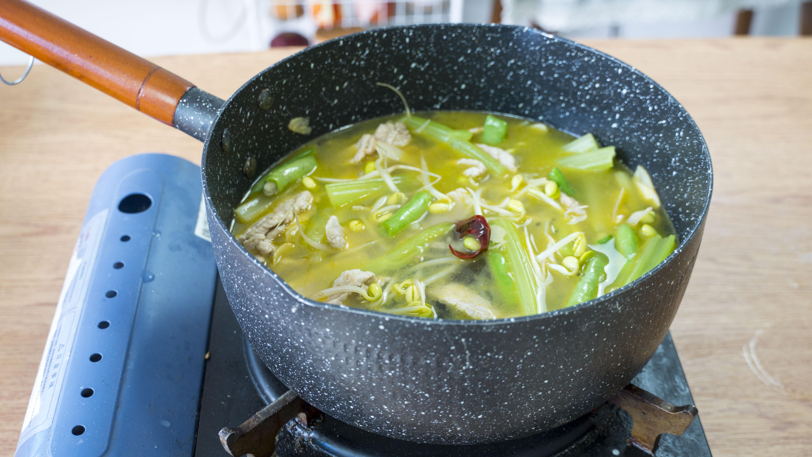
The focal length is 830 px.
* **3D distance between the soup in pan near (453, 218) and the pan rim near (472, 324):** 13.8 cm
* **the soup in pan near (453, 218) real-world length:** 20.8 cm
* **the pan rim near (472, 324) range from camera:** 26.1 cm
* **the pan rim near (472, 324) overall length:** 16.7 cm
